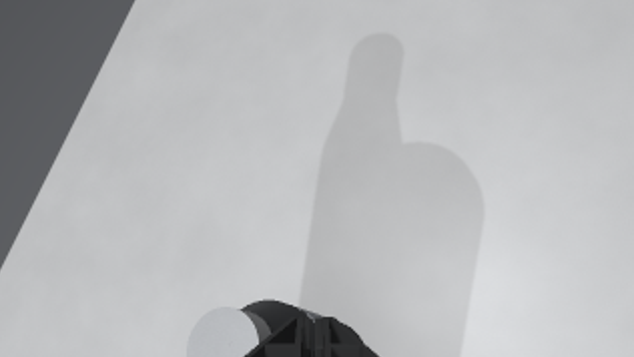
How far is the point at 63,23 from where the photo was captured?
172.3 cm

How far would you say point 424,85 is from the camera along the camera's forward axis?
0.341 m

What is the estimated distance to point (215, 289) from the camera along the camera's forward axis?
0.345 metres

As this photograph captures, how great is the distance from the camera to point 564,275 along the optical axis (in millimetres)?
277

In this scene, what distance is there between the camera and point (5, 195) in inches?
61.30

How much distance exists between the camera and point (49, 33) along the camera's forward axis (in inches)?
68.16

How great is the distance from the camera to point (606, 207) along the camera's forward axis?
0.922 ft
